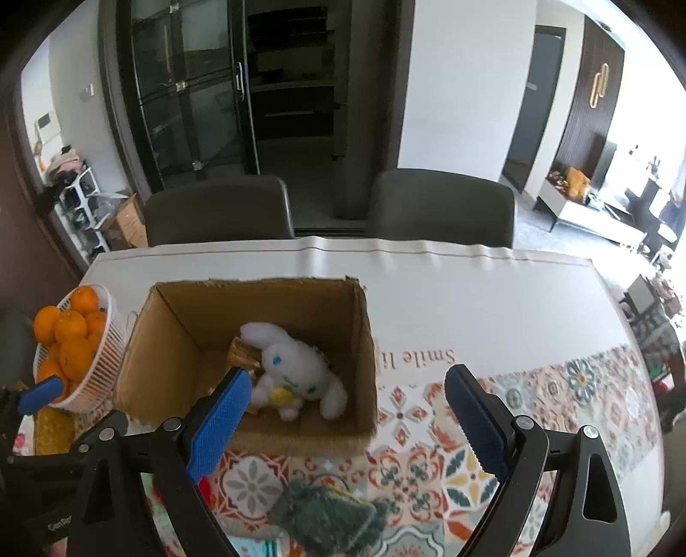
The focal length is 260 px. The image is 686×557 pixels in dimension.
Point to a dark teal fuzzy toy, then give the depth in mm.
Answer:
(330, 514), 209 mm

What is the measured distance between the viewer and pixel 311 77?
2.314 meters

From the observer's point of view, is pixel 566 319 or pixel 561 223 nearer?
pixel 566 319

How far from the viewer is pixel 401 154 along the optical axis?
3.761 feet

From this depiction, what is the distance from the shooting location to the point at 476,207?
0.537 metres

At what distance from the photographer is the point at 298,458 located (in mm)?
274

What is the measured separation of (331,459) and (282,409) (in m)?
0.088

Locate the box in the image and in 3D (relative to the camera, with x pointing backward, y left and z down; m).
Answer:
(172, 313), at (-0.276, 0.217, 0.023)

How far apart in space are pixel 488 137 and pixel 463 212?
0.906m

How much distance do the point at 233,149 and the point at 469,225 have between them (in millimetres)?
1265

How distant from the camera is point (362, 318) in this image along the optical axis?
9.45 inches

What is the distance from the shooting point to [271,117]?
2.458 metres

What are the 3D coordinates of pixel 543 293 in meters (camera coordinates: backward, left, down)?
(-0.453, -0.419, -0.004)

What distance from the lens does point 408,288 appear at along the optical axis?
1.472ft

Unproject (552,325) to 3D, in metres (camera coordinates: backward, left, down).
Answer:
(-0.402, -0.403, 0.059)

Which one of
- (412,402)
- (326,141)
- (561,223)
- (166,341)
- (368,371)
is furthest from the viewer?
(326,141)

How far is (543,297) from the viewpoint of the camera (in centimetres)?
44.4

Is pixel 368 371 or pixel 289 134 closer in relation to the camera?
pixel 368 371

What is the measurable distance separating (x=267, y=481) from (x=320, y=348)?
190 mm
